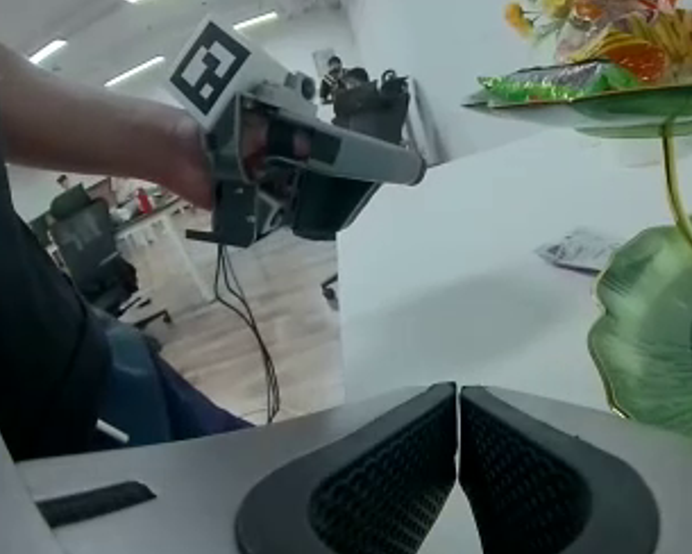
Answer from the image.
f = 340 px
What is the depth value of point (305, 319)?
1919 mm

What is the depth value of point (425, 228)?
465 mm

What is the depth value of point (357, 328)?
337 mm

What is the depth value of point (355, 303)?
377 mm

What is the depth value of point (277, 39)?
4664 mm

